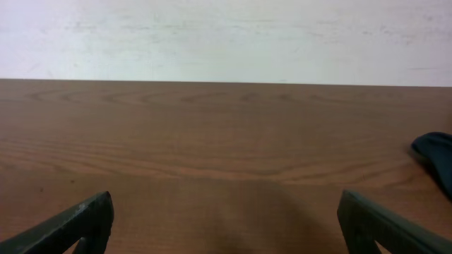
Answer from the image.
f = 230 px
How far is the black fabric at [432, 144] from where the picture was taken?
Options: 321 mm | 480 mm | 215 mm | 144 mm
321 mm
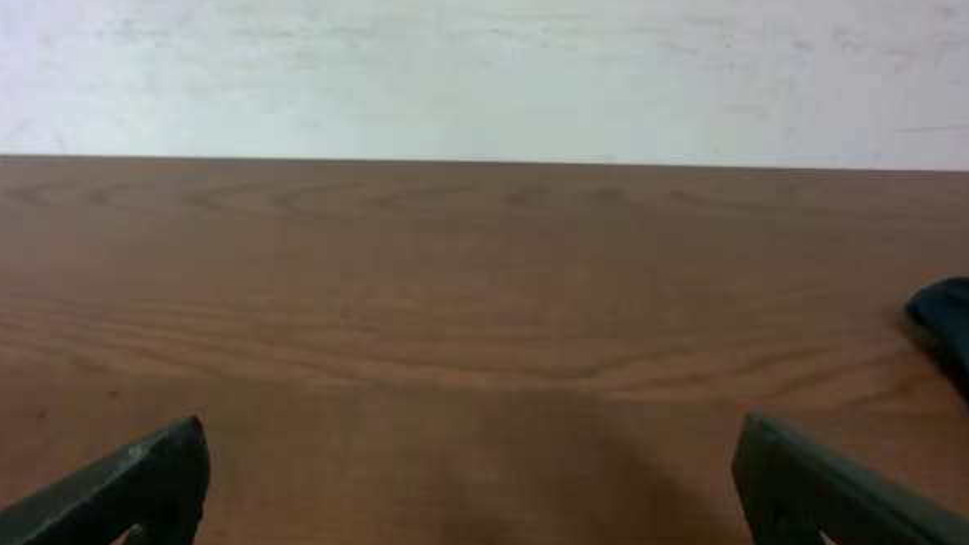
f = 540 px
How far is the black fabric at [954, 308] from where the picture was taken?
Options: 1203 mm | 321 mm | 622 mm
321 mm
